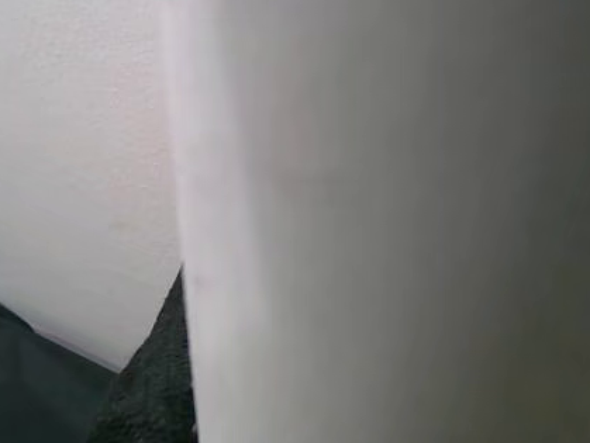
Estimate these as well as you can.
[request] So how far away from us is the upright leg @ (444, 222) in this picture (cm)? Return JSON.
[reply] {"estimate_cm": 5.0}
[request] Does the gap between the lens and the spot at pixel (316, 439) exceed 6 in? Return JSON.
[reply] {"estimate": false}
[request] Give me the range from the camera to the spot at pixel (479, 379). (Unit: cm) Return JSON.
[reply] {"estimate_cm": 5.5}
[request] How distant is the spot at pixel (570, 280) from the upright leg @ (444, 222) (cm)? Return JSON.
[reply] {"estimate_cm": 1.3}
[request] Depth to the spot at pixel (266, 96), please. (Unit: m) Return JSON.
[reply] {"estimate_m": 0.075}
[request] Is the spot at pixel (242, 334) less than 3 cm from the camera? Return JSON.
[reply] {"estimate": false}
